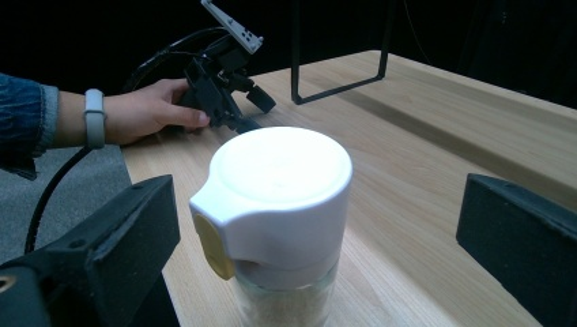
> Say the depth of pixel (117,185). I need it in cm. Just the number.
136.5
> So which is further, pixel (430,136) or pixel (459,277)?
pixel (430,136)
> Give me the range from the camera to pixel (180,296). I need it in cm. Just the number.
19.1
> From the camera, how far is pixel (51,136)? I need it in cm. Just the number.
29.4
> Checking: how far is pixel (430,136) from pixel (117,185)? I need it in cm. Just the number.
140.4
